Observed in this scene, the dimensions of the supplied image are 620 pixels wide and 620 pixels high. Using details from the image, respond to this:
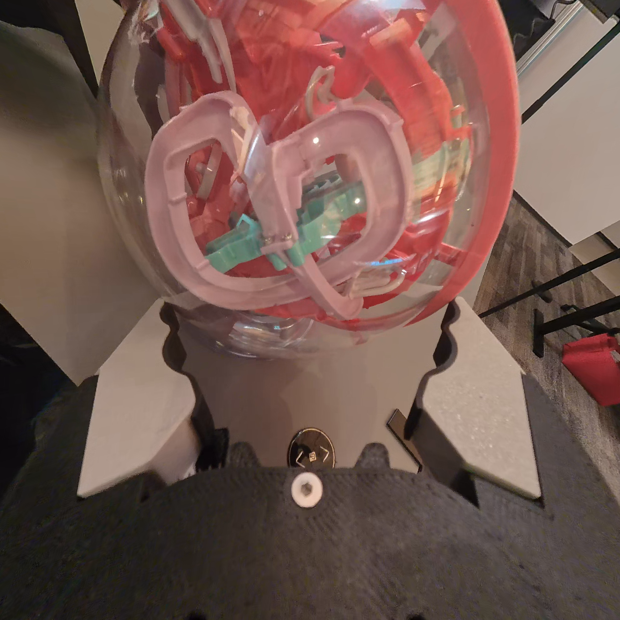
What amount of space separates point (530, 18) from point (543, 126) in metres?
2.48

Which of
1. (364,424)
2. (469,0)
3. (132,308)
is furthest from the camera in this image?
(364,424)

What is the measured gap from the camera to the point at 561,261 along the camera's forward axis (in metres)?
3.30

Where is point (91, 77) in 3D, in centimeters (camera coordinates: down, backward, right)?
(-11.5, -12.8, -10.8)

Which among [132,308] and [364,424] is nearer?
[132,308]

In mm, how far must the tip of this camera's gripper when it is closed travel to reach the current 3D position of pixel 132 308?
115

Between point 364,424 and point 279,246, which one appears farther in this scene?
point 364,424

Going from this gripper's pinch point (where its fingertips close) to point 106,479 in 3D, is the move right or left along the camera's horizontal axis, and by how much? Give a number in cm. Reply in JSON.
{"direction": "left", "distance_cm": 4.3}

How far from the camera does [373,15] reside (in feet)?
0.23

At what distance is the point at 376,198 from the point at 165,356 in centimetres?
8.2

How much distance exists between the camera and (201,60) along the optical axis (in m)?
0.08

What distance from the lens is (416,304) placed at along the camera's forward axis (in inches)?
4.26

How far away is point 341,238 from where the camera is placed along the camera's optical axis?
3.22 inches

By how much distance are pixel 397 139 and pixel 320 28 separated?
36 mm

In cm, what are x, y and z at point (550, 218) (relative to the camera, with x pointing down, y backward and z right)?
(-128.7, -364.3, 336.3)

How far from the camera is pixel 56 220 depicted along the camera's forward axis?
0.554 ft

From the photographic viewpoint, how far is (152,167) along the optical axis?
72 mm

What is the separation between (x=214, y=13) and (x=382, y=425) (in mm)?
236

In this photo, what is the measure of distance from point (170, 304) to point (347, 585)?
111 mm

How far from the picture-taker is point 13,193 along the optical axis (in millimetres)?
165

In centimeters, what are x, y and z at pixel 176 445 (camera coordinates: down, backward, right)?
(3.2, -6.2, -3.2)

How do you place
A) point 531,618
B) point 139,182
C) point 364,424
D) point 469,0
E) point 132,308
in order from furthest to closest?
1. point 364,424
2. point 132,308
3. point 139,182
4. point 469,0
5. point 531,618

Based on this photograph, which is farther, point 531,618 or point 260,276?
point 260,276

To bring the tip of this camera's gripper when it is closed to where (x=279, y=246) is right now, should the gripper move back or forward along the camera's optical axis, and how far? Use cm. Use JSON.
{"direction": "back", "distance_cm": 8.2}

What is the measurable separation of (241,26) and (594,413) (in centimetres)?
281.9

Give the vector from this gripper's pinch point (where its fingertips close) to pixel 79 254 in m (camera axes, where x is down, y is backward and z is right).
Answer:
(-0.020, -0.013, -0.147)

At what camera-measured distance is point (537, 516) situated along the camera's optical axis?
0.05 metres
